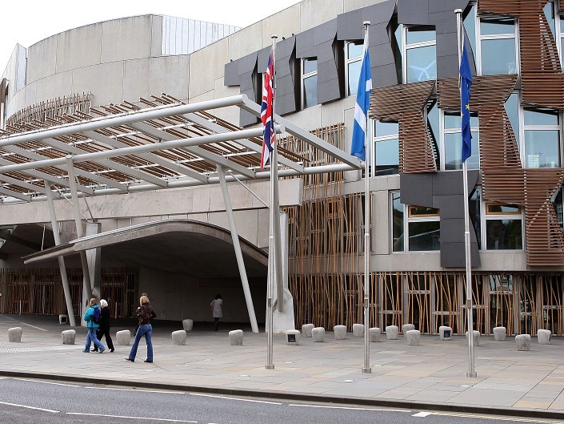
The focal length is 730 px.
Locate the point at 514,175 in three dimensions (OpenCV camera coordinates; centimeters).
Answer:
(842, -134, 2666)

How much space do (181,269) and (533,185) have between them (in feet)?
56.5

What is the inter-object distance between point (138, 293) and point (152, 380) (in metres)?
26.5

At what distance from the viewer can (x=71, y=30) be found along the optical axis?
4417cm

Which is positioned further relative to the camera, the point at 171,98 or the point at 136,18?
the point at 136,18

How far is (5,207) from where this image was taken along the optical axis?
41202mm

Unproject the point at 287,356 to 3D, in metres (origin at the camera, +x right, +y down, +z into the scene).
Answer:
(0.15, 3.80, 19.23)

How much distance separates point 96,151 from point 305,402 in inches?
745

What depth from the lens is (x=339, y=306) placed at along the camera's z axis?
96.7 feet

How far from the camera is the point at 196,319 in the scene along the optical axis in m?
37.8

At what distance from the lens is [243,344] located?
2285cm

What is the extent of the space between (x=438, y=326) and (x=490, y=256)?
3252 mm

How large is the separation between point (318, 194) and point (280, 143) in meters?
3.00

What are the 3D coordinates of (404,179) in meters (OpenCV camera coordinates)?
(4.66, -1.25, 27.84)

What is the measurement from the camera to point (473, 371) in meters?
15.0

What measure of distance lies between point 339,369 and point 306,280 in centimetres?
1459

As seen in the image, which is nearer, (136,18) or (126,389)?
(126,389)

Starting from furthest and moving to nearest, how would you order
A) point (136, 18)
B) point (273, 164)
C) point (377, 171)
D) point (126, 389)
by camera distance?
point (136, 18), point (377, 171), point (273, 164), point (126, 389)

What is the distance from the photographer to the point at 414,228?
28.1m

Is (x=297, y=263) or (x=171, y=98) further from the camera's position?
(x=297, y=263)

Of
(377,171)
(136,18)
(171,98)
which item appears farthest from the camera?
(136,18)

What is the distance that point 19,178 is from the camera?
3424cm

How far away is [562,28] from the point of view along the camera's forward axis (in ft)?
90.3
